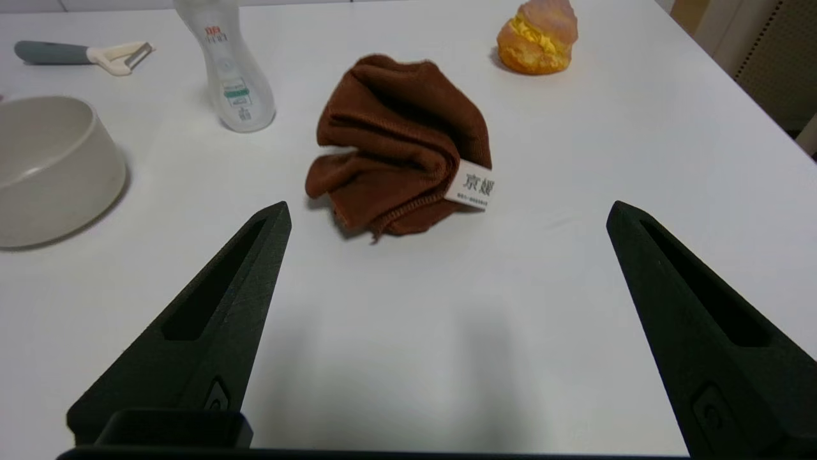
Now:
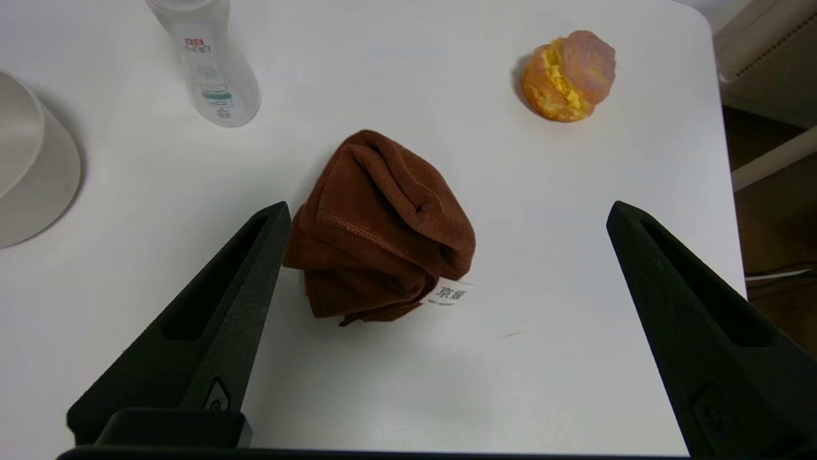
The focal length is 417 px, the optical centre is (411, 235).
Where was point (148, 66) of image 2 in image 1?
[181, 111]
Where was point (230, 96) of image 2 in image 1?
[247, 91]
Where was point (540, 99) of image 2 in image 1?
[518, 56]
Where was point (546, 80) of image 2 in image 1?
[517, 37]
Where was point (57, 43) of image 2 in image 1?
[111, 113]
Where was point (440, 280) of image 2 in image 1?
[462, 162]
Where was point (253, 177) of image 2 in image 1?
[275, 159]
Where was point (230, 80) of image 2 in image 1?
[247, 75]
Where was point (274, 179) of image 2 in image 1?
[294, 157]
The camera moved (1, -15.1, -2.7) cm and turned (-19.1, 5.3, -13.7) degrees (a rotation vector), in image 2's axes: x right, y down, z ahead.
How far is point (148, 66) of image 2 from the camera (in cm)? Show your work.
Same point in image 1: (181, 111)
Lens distortion: small
Without the rotation = (181, 111) rotated by (19.1, -5.3, 13.7) degrees = (137, -155)
Disparity in y = -155 - 66 = -221 px
Pixels from centre = -155 - 235 = -390 px
Depth = (focal length * move down - pixels from centre * move ahead) / disparity = (417 * (-15.1) - (-390) * (-2.7)) / (-221) = (-6296.7 - 1053) / (-221) = -7349.7 / (-221) = 33.3 cm
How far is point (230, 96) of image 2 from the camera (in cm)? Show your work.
Same point in image 1: (247, 91)
Lens distortion: small
Without the rotation = (247, 91) rotated by (19.1, -5.3, 13.7) degrees = (227, -158)
Disparity in y = -158 - 96 = -254 px
Pixels from centre = -158 - 235 = -393 px
Depth = (focal length * move down - pixels from centre * move ahead) / disparity = (417 * (-15.1) - (-393) * (-2.7)) / (-254) = (-6296.7 - 1061.1) / (-254) = -7357.8 / (-254) = 29.0 cm
